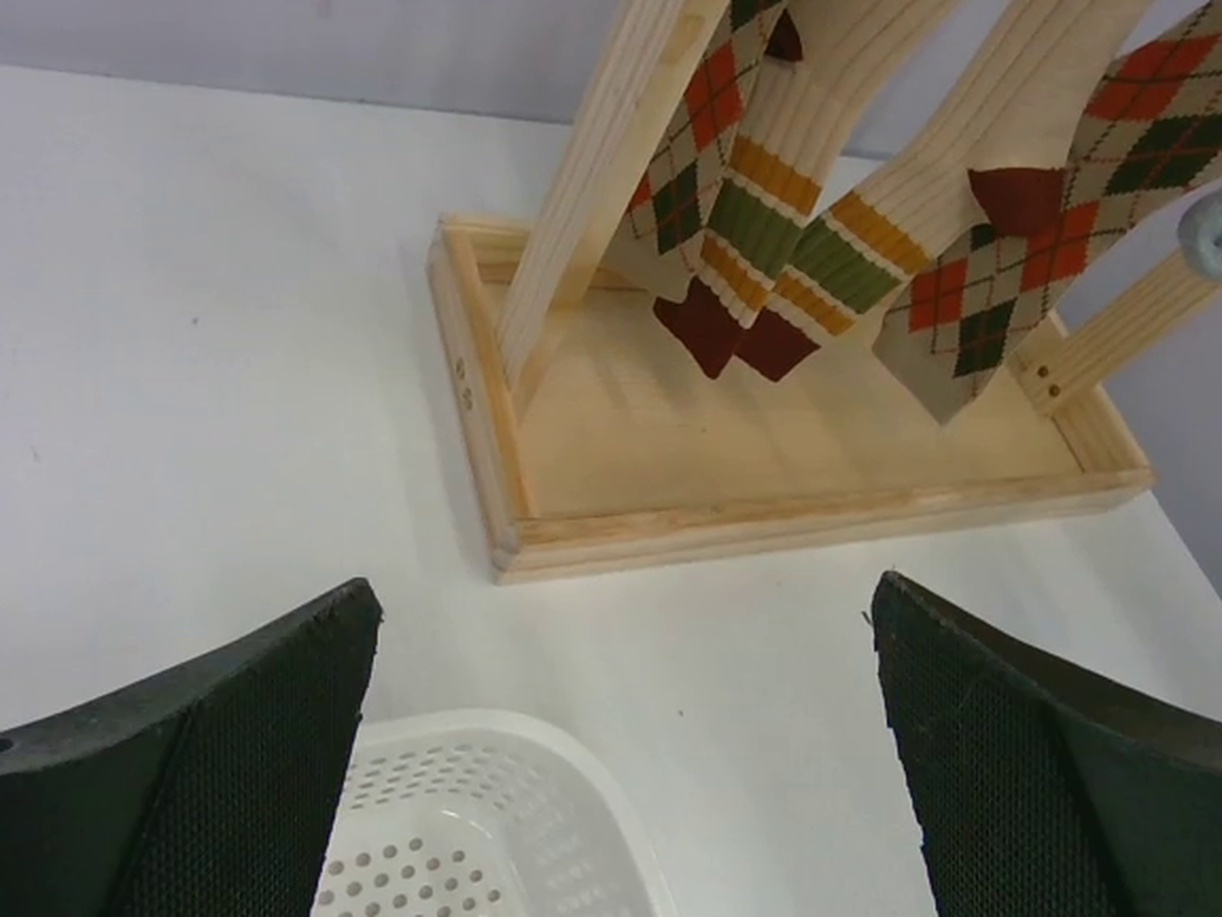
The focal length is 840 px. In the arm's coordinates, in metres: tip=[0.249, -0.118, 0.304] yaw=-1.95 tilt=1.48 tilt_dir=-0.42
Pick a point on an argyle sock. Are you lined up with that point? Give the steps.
Argyle sock: at (1197, 102)
Going straight down, the gripper lands at: (384, 864)
Offset right in the picture ~ 0.260 m
Offset up in the picture ~ 0.271 m
Picture right, in the arm's axes = (cos(yaw), sin(yaw)) = (cos(-1.95), sin(-1.95)) = (-0.370, -0.929)
Picture up, in the arm's axes = (-sin(yaw), cos(yaw)) = (0.929, -0.370)
Move = offset right * picture right + offset up * picture up = 0.260 * (-0.370, -0.929) + 0.271 * (0.929, -0.370) = (0.156, -0.342) m
New position = tip + move = (0.249, -0.118) + (0.156, -0.342) = (0.405, -0.460) m
Length of the move = sqrt(0.156**2 + (-0.342)**2) = 0.376 m
Lined up (within 0.02 m)? 0.376 >= 0.02, so no
